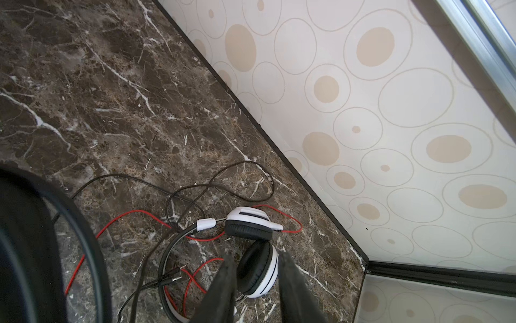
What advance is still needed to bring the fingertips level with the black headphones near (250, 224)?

189 mm ahead.

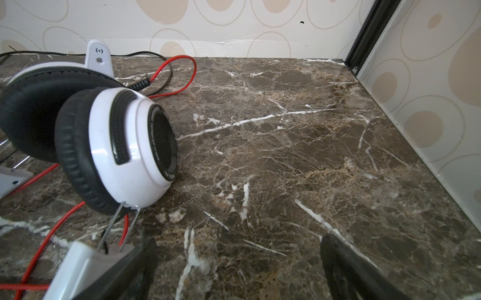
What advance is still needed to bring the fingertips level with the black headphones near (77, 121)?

41 mm ahead.

